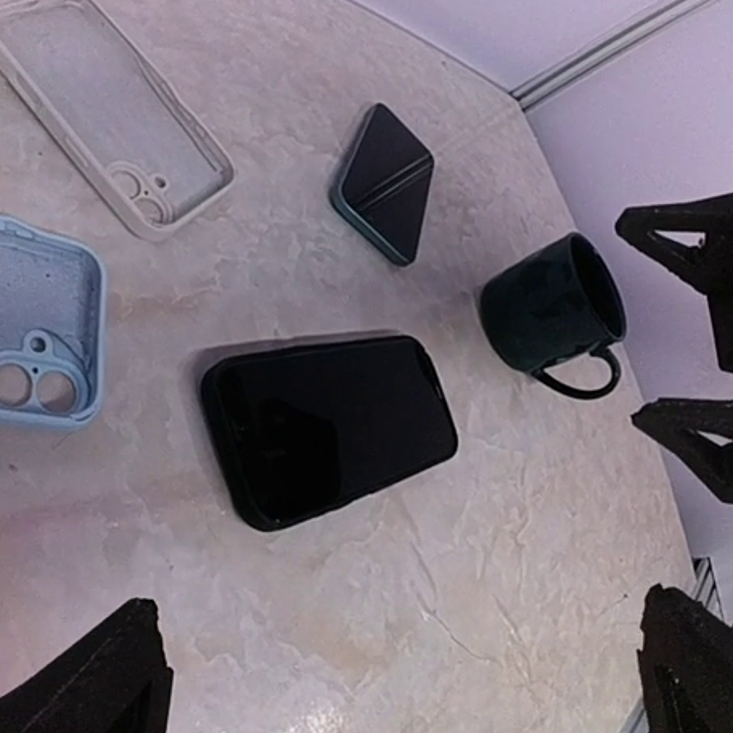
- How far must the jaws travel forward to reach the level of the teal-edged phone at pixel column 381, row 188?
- 32.2 centimeters
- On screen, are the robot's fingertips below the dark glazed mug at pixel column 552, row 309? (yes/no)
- Yes
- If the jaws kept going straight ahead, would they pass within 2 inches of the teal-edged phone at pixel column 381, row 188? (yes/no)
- Yes
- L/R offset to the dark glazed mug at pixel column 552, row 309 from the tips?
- Right 11.0 centimeters
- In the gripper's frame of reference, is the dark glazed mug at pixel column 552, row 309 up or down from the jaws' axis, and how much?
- Down 5.7 centimeters
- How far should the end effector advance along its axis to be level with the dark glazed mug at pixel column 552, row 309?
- 29.8 centimeters
